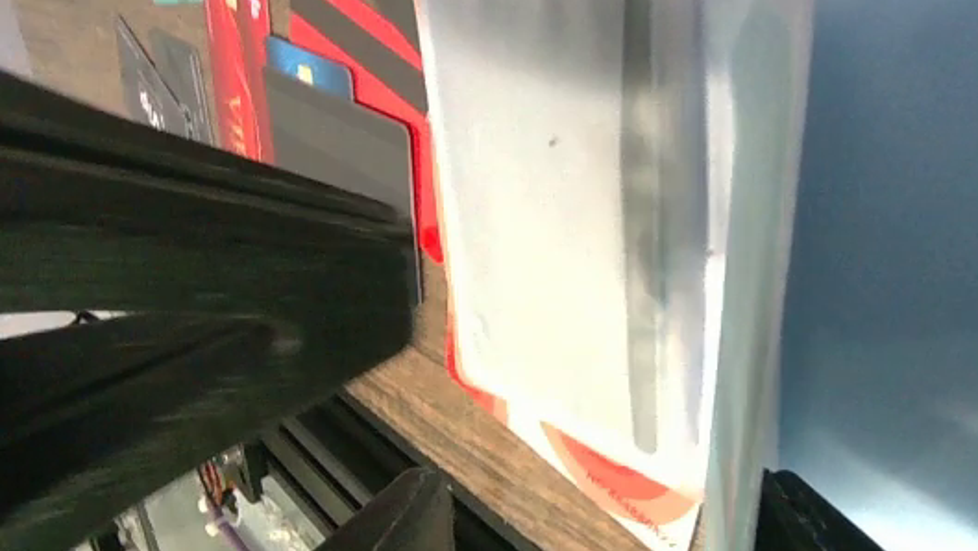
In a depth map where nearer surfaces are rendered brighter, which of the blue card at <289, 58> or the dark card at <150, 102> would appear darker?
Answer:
the dark card
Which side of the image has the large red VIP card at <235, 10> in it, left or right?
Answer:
left
